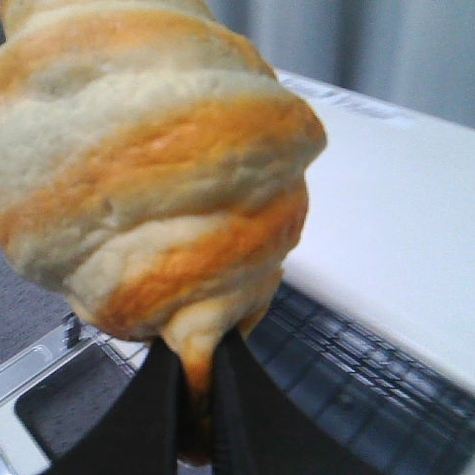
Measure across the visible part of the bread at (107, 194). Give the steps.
Physical size ≈ 6.7 cm
Endpoints: (40, 285), (230, 30)
Size in pixels = sqrt((230 - 40)^2 + (285 - 30)^2) = 318 px
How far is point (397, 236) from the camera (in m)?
0.243
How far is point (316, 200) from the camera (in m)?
0.266
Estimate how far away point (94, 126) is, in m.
0.090
